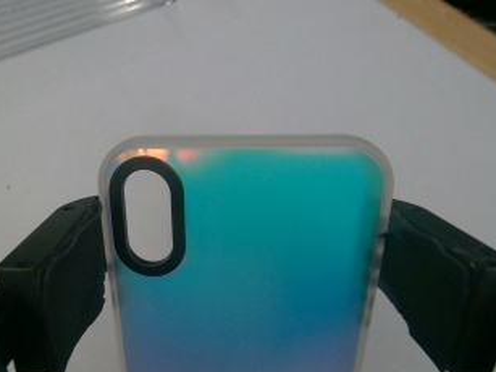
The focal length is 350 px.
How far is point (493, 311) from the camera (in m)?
0.063
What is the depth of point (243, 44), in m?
0.288
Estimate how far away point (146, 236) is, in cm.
20.3
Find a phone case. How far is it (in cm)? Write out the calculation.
Position in the image: (241, 314)
Opposite edges: (109, 262), (377, 262)
Span in the image = 377 - 109 = 268 px
True span ≈ 6.9 cm
Distance = focal length * true span / span in the image = 350 * 6.9 / 268 = 9.0 cm
